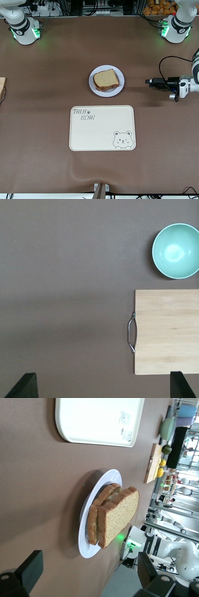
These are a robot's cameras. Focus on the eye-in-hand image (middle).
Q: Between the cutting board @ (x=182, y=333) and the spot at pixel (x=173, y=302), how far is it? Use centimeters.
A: Looks like 9 cm.
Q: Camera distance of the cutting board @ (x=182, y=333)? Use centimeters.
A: Looks like 60 cm.
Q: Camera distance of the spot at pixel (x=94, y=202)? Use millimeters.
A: It's roughly 569 mm from the lens.
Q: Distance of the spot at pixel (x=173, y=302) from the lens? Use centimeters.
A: Estimated at 59 cm.
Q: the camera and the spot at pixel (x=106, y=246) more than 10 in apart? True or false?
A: True.
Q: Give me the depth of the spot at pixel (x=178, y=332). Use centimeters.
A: 60 cm from the camera.
